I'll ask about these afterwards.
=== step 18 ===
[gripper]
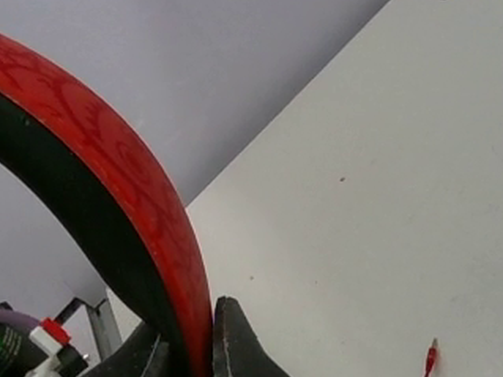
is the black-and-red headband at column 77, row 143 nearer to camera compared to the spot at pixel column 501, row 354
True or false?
True.
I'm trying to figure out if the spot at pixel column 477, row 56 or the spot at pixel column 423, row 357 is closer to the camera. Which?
spot at pixel column 423, row 357
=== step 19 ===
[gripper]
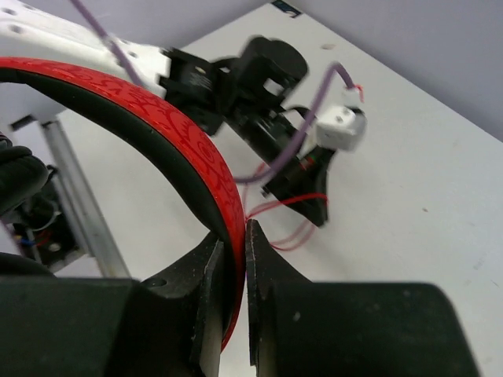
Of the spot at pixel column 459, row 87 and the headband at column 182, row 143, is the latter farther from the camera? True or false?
False.
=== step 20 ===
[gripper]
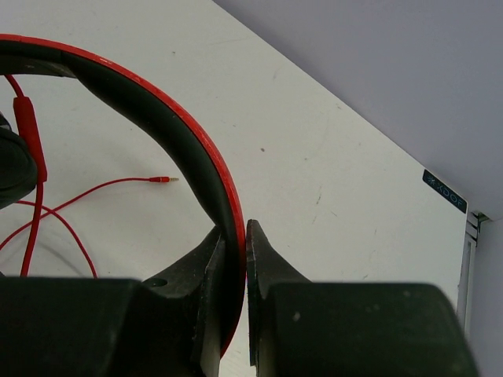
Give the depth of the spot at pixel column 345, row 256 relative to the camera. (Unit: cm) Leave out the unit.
43.6
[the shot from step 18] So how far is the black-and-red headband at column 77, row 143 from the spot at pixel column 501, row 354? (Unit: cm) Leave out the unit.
49.5
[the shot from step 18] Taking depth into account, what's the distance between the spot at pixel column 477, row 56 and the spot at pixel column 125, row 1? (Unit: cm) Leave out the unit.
46.9
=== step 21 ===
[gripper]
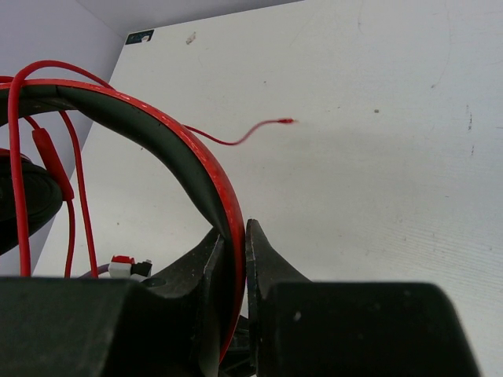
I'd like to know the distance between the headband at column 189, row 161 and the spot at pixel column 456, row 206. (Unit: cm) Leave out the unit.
34.6
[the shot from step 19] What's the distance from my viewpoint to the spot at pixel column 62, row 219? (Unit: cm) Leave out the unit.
60.5
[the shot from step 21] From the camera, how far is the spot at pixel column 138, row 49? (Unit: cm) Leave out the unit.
80.0
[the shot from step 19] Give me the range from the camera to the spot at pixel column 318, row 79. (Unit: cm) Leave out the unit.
71.4
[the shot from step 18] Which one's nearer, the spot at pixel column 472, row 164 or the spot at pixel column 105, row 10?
spot at pixel column 472, row 164
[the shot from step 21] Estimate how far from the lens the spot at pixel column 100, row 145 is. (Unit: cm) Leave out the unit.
76.1
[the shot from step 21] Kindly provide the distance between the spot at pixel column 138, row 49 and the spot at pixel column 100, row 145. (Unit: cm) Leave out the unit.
27.1
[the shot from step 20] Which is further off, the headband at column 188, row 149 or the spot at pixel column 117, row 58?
spot at pixel column 117, row 58
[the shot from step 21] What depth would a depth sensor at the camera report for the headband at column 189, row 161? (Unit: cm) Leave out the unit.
11.9
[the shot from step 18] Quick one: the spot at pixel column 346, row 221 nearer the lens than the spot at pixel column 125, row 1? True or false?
True.
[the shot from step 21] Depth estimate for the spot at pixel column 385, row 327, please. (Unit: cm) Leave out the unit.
3.2
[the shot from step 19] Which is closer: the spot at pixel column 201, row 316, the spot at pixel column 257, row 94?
spot at pixel column 201, row 316
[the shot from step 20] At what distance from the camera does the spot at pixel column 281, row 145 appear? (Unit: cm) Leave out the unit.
47.9
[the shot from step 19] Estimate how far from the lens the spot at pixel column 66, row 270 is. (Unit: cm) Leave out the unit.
55.4
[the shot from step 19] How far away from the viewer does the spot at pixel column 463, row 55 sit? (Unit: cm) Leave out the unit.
56.1
